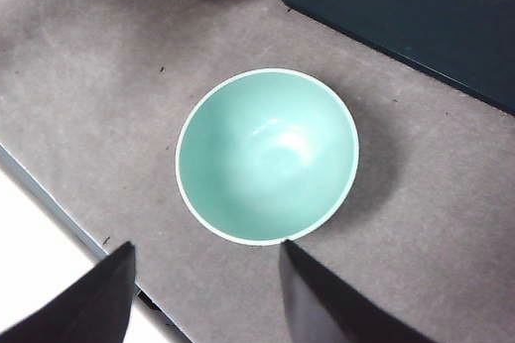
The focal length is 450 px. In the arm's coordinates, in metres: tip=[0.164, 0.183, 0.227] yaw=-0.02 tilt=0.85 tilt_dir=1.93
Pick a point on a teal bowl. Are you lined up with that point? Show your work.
Teal bowl: pixel (267, 150)
Where the gripper would land if it went straight down: (325, 304)
Offset right in the image ≈ -0.030 m
Offset up in the image ≈ 0.112 m
Image right, in the arm's axes = (cos(yaw), sin(yaw)) = (cos(-0.02), sin(-0.02)) = (1.000, -0.020)
Image up, in the arm's axes = (-sin(yaw), cos(yaw)) = (0.020, 1.000)
Move = offset right × image right + offset up × image up = -0.030 × (1.000, -0.020) + 0.112 × (0.020, 1.000) = (-0.028, 0.113) m
Goal = tip + move = (0.164, 0.183) + (-0.028, 0.113) = (0.136, 0.296) m
Length of the move = √((-0.028)² + 0.113²) = 0.116 m
Lined up (within 0.02 m)? 0.116 ≥ 0.02, so no
